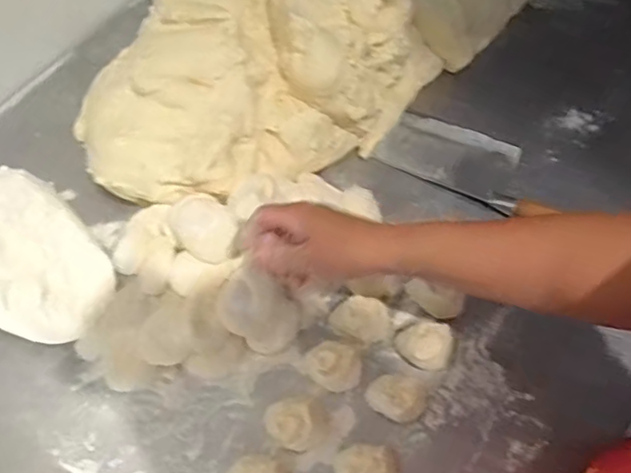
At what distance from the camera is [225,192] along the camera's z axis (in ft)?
1.882

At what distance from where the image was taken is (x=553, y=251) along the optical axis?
0.394 m

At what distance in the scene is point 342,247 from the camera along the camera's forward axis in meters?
0.433

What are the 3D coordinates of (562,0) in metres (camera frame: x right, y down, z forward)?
(0.355, -0.339, 0.796)

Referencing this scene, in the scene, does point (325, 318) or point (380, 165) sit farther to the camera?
point (380, 165)

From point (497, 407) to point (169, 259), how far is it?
0.365m

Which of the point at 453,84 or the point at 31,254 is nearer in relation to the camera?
the point at 31,254

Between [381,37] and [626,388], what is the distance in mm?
452

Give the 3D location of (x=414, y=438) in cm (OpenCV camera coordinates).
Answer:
(9.5, 19.4, 53.3)

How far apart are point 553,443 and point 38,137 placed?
2.174ft

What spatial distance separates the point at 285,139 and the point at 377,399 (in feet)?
0.932

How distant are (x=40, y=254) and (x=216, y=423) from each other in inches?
9.60

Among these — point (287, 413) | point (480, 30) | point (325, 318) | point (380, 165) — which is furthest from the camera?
point (480, 30)

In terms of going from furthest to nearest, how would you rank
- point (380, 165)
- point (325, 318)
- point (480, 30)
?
point (480, 30)
point (380, 165)
point (325, 318)

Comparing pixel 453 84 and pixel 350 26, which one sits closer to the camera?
pixel 350 26

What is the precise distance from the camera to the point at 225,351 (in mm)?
562

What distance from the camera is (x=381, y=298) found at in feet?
1.965

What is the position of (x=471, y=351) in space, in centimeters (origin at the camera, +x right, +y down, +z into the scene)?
(16.2, 12.0, 57.5)

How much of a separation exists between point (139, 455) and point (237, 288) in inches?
7.06

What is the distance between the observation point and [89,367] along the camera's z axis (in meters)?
0.554

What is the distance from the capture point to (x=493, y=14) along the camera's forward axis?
0.745m

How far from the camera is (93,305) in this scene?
563 millimetres

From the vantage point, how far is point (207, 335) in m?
0.518
